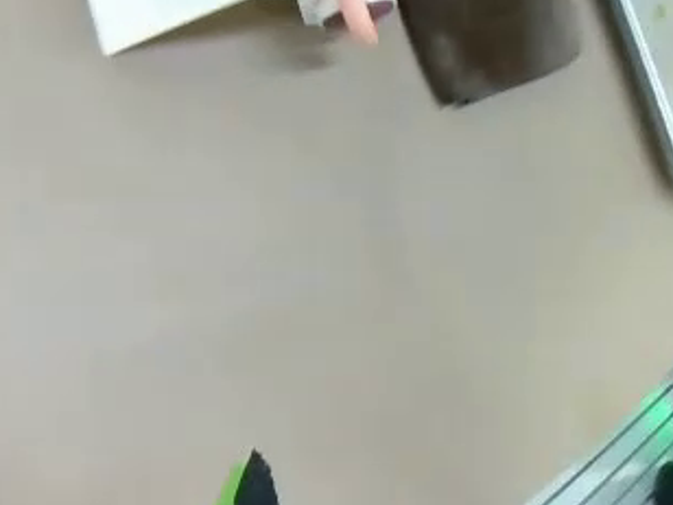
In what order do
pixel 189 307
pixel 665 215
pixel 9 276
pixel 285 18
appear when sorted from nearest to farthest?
pixel 9 276
pixel 189 307
pixel 285 18
pixel 665 215

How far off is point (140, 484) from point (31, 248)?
0.119 m

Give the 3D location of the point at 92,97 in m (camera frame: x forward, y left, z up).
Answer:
(0.367, 0.119, 0.074)

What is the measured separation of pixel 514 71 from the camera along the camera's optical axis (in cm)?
52.3

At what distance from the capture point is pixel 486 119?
1.691ft

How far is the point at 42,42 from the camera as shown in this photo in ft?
1.165

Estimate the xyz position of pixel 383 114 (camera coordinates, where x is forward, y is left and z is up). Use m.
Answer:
(0.466, -0.027, 0.082)

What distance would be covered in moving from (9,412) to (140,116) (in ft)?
0.505

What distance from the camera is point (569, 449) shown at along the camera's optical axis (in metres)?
0.519

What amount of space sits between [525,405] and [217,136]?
0.263 meters

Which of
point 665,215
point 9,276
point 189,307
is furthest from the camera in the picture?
point 665,215

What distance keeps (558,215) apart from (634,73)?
18.1 centimetres

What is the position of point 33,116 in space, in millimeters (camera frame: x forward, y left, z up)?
(350, 143, 62)

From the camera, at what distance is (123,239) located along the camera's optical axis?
367mm

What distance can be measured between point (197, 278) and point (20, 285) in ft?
0.291

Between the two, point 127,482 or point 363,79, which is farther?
point 363,79

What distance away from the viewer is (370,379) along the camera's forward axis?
0.435 meters

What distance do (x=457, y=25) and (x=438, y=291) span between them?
0.177 metres

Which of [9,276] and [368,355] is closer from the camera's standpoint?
[9,276]

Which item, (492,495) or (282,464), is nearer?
(282,464)

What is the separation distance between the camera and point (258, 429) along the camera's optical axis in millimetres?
392

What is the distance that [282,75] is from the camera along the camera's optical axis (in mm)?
430

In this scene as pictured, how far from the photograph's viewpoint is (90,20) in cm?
37.0
